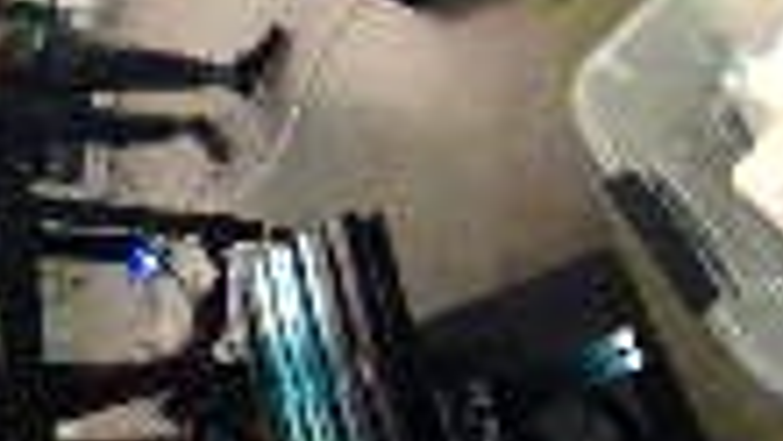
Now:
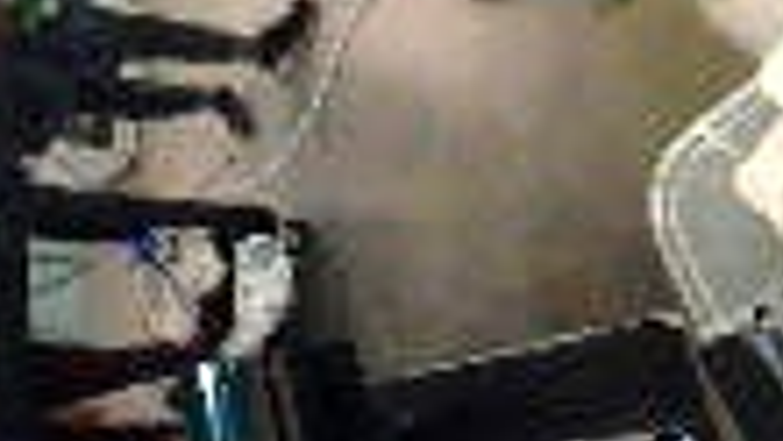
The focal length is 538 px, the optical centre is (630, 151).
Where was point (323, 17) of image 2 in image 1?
[294, 45]
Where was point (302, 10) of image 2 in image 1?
[275, 38]
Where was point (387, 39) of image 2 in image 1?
[355, 64]
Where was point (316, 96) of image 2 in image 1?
[289, 119]
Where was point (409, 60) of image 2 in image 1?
[377, 83]
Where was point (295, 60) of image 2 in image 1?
[267, 86]
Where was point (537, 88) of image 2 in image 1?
[495, 95]
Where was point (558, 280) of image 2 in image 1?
[522, 259]
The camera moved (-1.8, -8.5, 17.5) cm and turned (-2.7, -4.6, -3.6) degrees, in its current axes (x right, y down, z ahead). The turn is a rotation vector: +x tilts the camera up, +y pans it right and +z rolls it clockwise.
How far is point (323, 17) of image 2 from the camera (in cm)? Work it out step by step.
In image 1: (294, 45)
Lens distortion: too large to triangulate
Depth ~ 162.1 cm
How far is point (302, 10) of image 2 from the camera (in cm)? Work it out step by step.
In image 1: (275, 38)
Lens distortion: too large to triangulate
Depth ~ 164.8 cm
